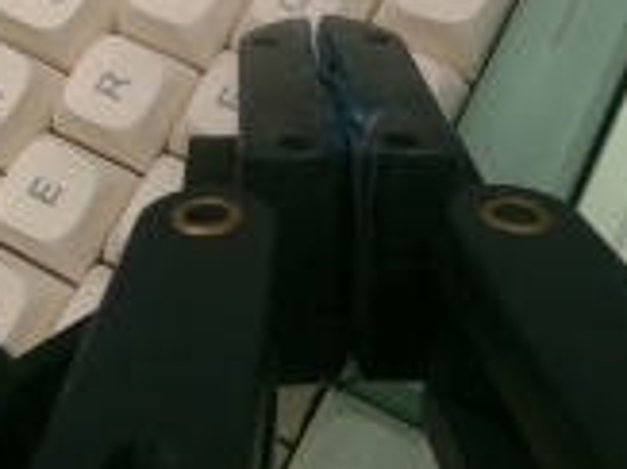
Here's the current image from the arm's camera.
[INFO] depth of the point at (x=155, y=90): 0.12 metres
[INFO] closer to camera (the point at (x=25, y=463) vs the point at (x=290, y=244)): the point at (x=25, y=463)
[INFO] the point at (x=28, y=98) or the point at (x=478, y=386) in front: the point at (x=478, y=386)
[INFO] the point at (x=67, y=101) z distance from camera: 0.12 metres
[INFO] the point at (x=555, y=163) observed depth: 0.11 metres
